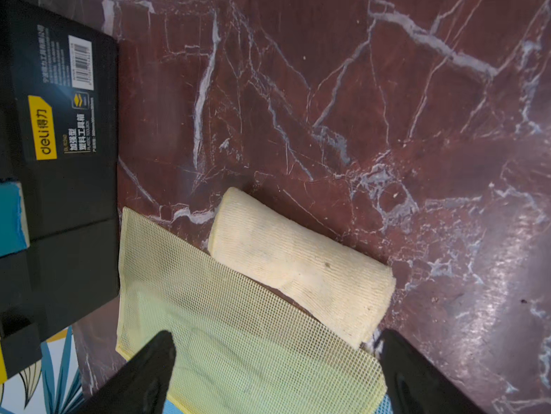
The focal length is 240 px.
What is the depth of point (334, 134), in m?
0.19
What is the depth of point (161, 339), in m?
0.09
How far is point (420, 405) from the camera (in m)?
0.07
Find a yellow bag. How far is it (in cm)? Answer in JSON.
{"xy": [236, 328], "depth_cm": 27.8}
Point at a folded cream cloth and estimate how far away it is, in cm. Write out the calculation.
Position in the image: (301, 262)
Opposite edges: (212, 225), (384, 314)
Apparent span = sqrt((384 - 212)**2 + (314 - 225)**2) = 194 px
Real span ~ 15.5 cm
Depth = focal length * real span / apparent span = 240 * 15.5 / 194 = 19.2 cm
